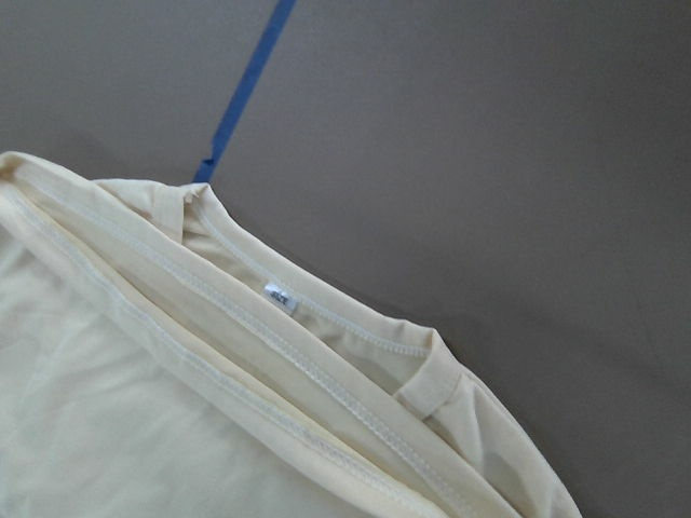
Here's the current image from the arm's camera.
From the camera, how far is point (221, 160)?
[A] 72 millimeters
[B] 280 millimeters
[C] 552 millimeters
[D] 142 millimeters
[B]
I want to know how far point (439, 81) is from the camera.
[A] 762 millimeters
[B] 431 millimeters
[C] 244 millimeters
[C]
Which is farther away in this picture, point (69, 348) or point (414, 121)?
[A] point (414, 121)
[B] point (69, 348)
[B]
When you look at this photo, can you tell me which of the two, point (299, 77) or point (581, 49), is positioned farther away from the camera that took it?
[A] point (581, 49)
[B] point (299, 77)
[B]
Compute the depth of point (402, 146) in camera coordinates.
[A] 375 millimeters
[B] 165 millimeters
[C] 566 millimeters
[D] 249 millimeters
[D]
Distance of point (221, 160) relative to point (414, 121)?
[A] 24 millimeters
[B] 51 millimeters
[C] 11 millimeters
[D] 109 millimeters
[D]
